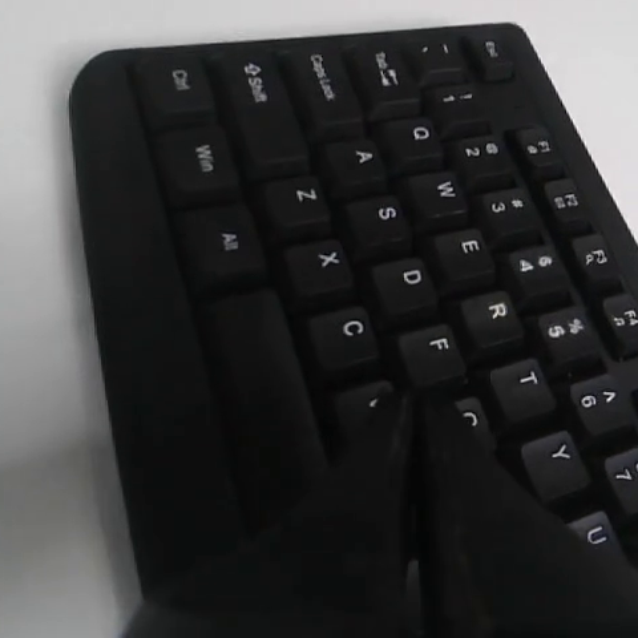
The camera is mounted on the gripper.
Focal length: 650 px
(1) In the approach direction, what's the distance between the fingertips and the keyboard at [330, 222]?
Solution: 63 millimeters ahead.
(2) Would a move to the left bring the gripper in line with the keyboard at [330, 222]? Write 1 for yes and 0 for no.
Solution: 1
